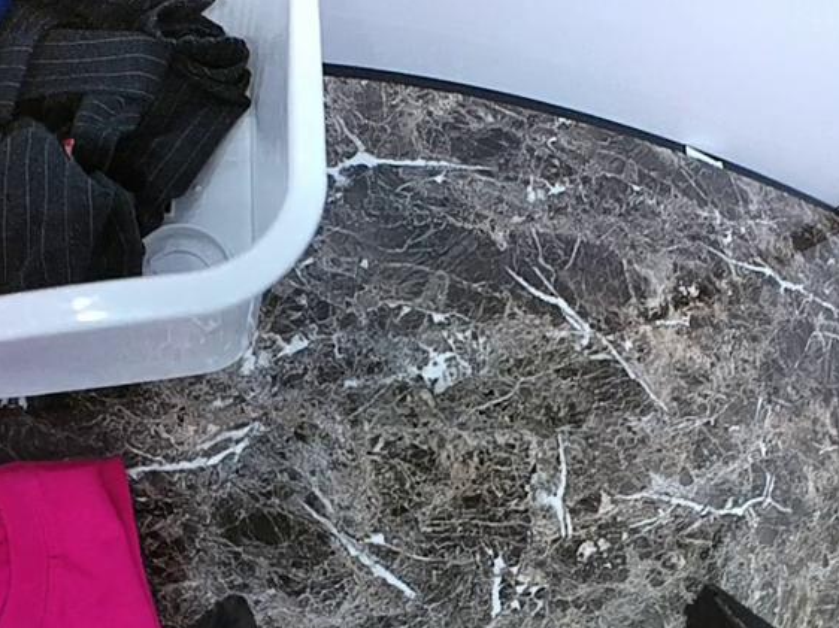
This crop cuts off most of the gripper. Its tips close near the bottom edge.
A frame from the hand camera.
Is the gap between the fingertips and the crumpled dark charcoal pinstriped shirt at pixel (72, 145) smaller than 10 cm?
no

